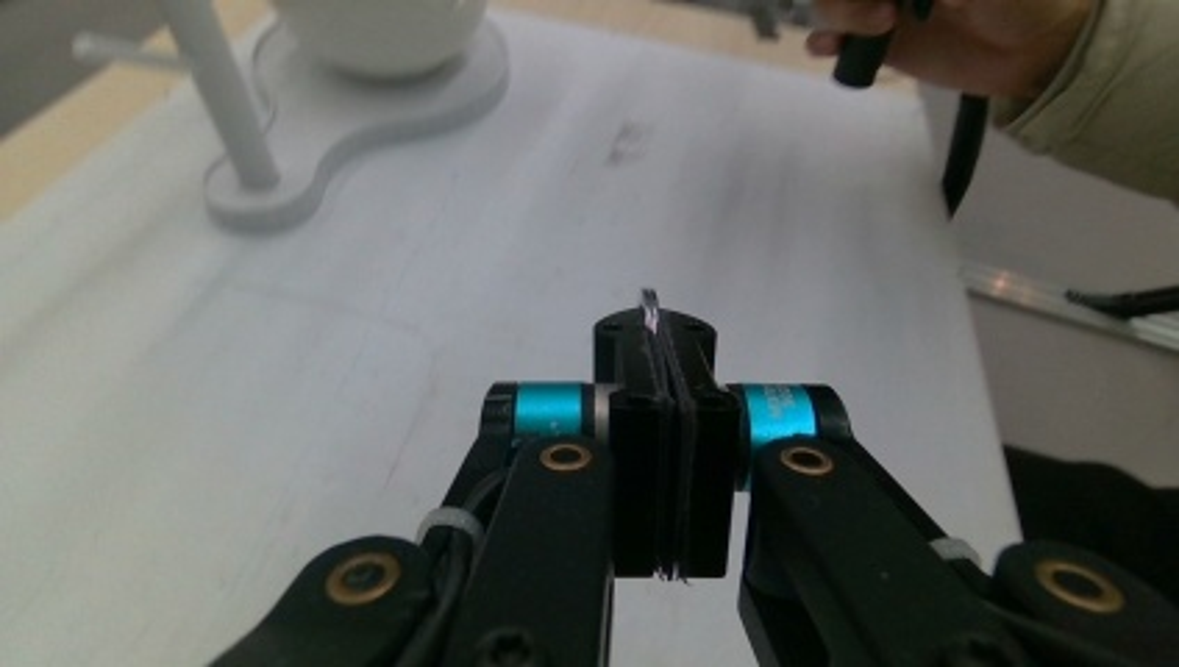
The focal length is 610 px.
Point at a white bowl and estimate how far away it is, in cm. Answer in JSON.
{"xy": [379, 37], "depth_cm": 34.4}
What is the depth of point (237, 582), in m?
0.217
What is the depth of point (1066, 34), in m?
0.291
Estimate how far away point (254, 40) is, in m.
0.407
